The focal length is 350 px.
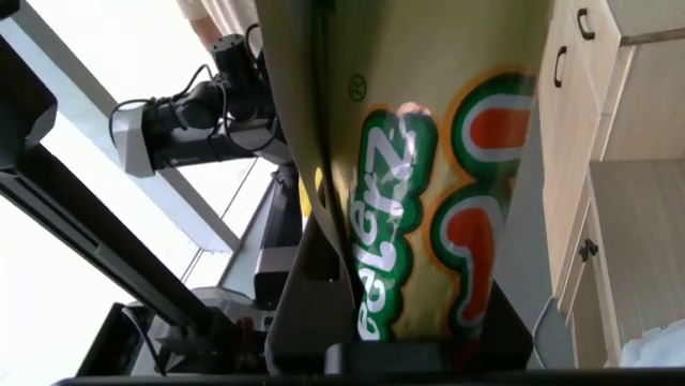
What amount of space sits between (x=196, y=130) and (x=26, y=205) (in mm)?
342

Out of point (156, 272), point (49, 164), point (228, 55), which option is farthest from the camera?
point (228, 55)

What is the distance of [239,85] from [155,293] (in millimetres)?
302

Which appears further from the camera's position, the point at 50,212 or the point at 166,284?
the point at 166,284

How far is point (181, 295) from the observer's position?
1.219 feet

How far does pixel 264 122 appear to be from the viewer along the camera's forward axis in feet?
1.748

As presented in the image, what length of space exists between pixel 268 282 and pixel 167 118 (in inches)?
12.23

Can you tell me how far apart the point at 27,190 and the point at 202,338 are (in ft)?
0.872

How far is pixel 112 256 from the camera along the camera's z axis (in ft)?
0.969

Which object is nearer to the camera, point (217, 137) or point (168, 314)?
point (168, 314)

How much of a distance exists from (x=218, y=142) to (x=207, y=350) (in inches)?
12.19

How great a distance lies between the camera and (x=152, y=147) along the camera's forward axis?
595mm

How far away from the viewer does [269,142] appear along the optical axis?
0.547 m

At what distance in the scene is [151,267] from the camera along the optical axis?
0.329 metres

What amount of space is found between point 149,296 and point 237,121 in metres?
0.288

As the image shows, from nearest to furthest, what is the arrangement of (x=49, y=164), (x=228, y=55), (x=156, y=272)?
(x=49, y=164) → (x=156, y=272) → (x=228, y=55)

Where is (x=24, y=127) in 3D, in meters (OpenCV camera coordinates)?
(-0.186, -0.039, 0.207)

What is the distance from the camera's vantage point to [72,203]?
0.836 ft

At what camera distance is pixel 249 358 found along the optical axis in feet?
1.594

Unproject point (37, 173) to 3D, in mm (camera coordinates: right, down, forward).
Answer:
(-199, -13, 231)

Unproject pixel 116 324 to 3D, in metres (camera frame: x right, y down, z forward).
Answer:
(-0.330, 0.196, 0.518)

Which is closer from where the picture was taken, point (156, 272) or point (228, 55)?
point (156, 272)

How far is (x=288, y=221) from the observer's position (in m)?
0.641
